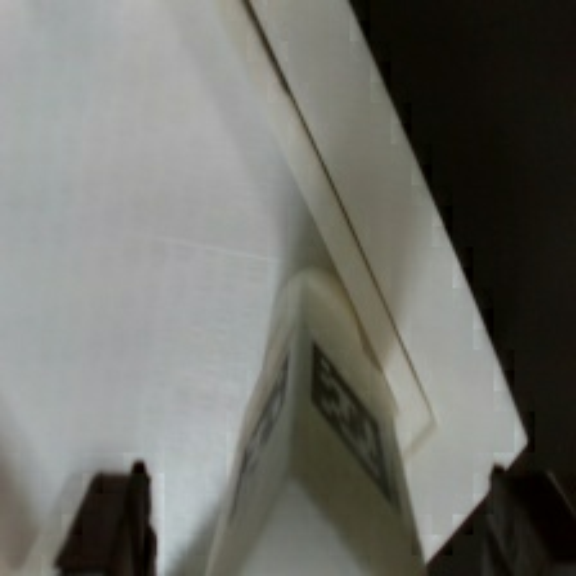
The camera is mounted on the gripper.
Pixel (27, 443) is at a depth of 15.5 centimetres.
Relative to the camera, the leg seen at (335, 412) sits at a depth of 8.3 centimetres.
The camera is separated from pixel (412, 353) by 12.0 centimetres.
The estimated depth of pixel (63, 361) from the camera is 15.0 centimetres.
